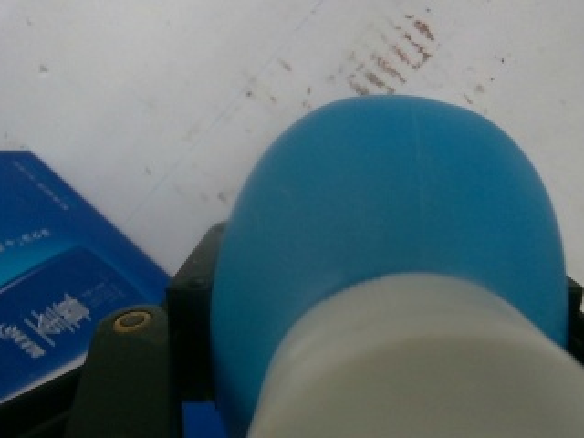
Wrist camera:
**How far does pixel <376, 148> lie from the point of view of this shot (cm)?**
8.5 cm

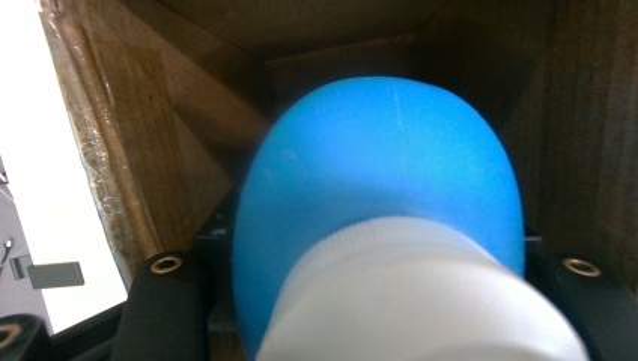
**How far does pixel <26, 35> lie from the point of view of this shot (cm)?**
23.1 cm

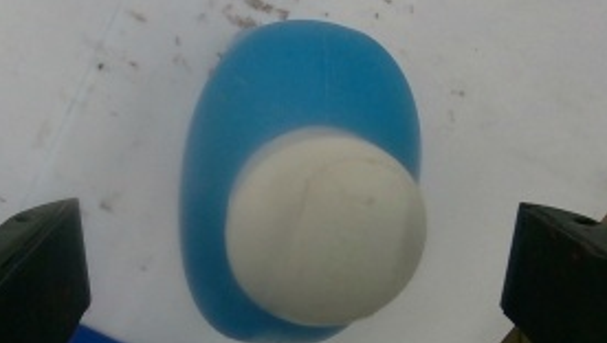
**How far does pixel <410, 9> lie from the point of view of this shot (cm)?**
26.1 cm

